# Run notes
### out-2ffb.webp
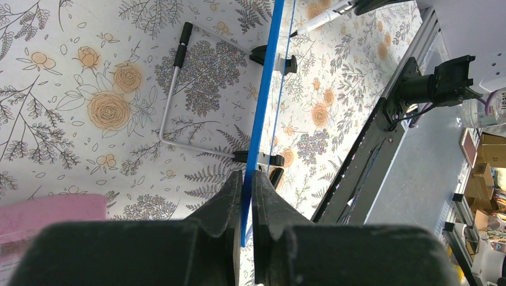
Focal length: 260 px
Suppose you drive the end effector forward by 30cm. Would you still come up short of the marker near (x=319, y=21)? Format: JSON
{"estimate": false}
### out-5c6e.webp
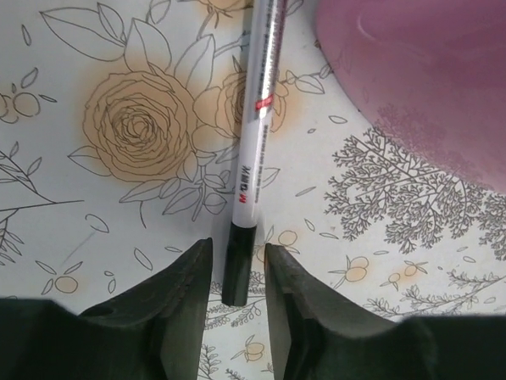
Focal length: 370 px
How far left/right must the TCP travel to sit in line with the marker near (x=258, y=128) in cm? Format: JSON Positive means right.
{"right_cm": 0.8}
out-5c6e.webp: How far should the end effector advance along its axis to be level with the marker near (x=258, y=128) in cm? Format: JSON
{"estimate_cm": 2.6}
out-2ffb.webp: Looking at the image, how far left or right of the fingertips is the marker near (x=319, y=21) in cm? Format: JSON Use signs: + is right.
{"right_cm": 5.7}
